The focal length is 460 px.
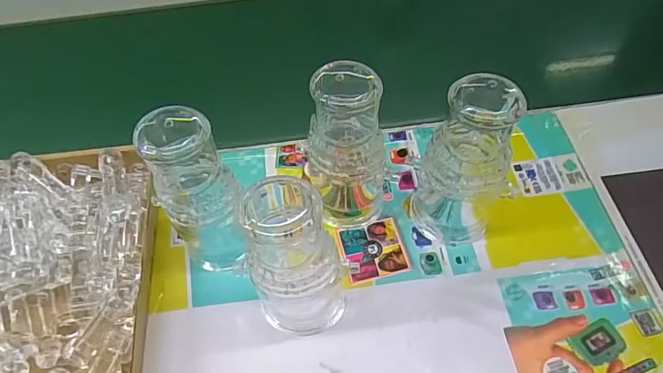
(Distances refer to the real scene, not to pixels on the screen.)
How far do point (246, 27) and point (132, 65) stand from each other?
0.236 m

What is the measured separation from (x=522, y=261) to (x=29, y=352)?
18.03 inches

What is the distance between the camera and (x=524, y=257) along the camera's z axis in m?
0.450

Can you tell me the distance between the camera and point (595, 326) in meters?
0.409

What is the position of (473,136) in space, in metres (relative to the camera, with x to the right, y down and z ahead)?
(0.123, -0.043, 0.395)

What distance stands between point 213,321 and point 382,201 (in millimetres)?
204

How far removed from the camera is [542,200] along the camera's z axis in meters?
0.472

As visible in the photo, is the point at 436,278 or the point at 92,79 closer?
the point at 436,278

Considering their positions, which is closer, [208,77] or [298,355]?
[298,355]

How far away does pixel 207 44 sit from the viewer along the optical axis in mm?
944

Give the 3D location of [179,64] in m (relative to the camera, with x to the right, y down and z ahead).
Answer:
(-0.312, -0.252, 0.941)

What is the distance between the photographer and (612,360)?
39.3 cm

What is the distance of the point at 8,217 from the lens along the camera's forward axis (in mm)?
416

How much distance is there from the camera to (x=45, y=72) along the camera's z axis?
2.635ft

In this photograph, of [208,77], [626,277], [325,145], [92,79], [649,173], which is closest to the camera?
[325,145]

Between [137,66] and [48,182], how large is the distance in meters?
0.509

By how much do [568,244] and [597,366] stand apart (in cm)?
11.6

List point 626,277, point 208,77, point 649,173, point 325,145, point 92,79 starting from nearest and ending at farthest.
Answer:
1. point 325,145
2. point 626,277
3. point 649,173
4. point 92,79
5. point 208,77

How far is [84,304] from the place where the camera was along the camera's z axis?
15.80 inches

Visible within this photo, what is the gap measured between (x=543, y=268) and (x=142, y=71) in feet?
2.653

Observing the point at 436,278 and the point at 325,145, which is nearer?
the point at 325,145

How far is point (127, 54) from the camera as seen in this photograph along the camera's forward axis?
0.882 meters

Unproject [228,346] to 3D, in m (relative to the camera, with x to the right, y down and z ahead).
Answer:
(-0.092, 0.142, 0.408)
